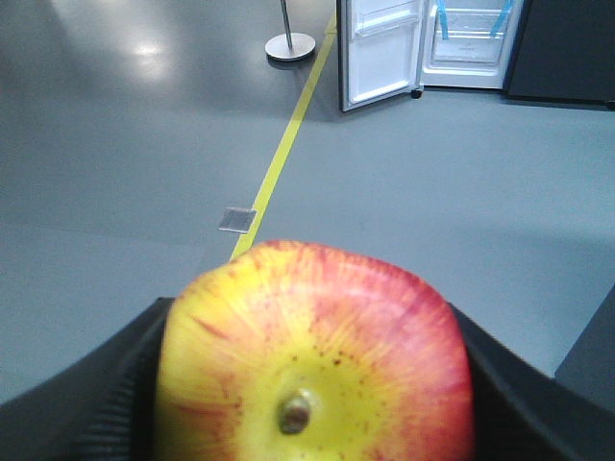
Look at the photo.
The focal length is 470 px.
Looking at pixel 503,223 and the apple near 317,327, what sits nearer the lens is the apple near 317,327.
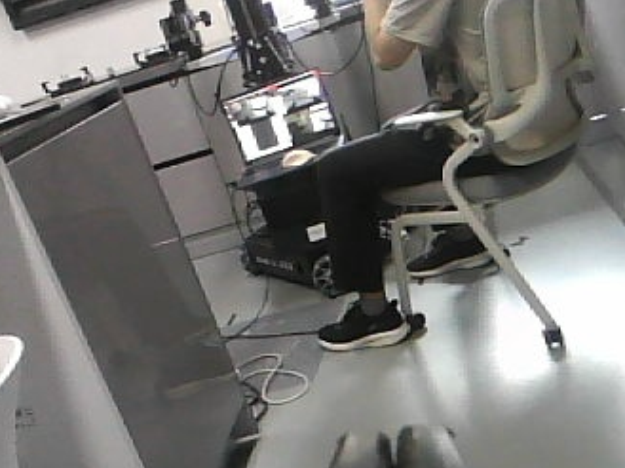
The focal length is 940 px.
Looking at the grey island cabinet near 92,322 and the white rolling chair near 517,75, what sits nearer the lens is the grey island cabinet.
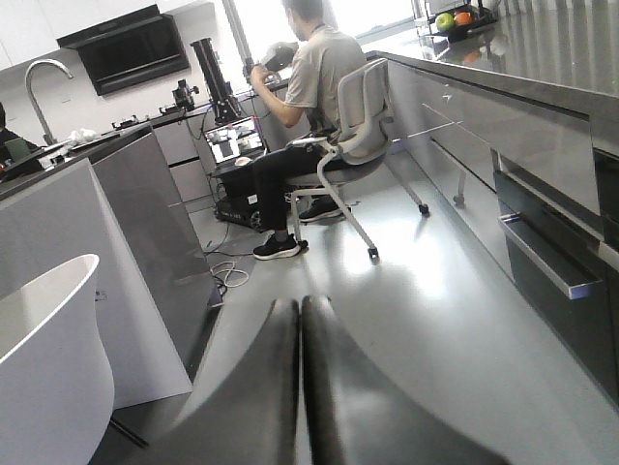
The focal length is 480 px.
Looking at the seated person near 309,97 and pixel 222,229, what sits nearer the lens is the seated person near 309,97.
